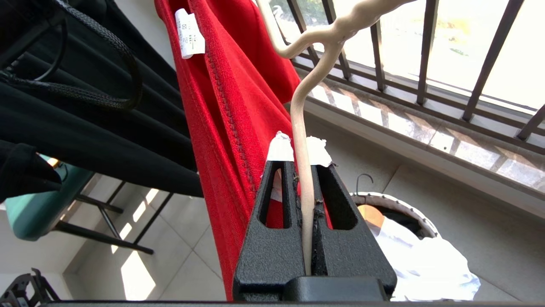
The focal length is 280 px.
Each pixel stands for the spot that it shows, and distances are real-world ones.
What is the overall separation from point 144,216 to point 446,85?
1626 millimetres

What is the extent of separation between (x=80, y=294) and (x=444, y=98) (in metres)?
2.113

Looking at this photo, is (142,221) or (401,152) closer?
(401,152)

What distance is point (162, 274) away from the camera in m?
1.427

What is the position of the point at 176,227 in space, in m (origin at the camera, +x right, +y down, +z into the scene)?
(-0.536, 0.396, 1.514)

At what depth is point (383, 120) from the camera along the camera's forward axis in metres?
0.953

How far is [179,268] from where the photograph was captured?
1.395 m

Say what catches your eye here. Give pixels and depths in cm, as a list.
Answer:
- basket [415, 217]: 74.3 cm

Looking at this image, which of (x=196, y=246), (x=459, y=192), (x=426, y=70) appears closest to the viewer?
(x=426, y=70)

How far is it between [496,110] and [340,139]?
24.68 inches

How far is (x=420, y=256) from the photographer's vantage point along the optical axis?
26.50 inches

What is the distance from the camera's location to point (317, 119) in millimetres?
1370

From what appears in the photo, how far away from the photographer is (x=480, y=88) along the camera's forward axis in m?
0.658

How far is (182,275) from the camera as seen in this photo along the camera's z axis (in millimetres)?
1371

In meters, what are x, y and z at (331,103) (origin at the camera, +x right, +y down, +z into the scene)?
(0.225, -0.202, 1.079)

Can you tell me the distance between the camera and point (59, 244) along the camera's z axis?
5.399 ft

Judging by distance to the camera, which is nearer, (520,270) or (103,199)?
(520,270)

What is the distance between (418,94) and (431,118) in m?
0.104
